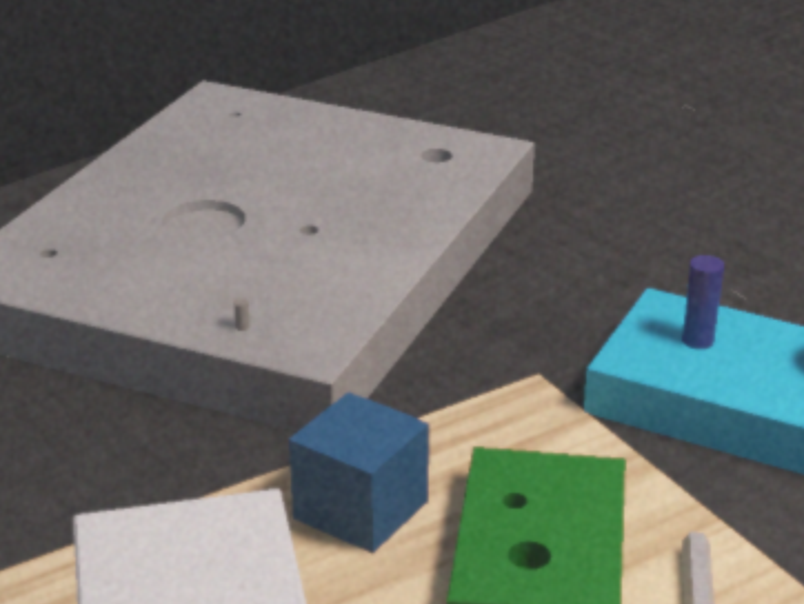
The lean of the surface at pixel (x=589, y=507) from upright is 90 degrees.
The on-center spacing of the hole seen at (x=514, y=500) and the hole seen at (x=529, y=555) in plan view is 0.02 m.
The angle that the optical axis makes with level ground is 31 degrees.
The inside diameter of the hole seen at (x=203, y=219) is 0.03 m.
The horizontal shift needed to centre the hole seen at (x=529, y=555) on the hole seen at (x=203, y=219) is 0.18 m.
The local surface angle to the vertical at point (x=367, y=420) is 90 degrees.
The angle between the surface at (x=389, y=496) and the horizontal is 90 degrees.
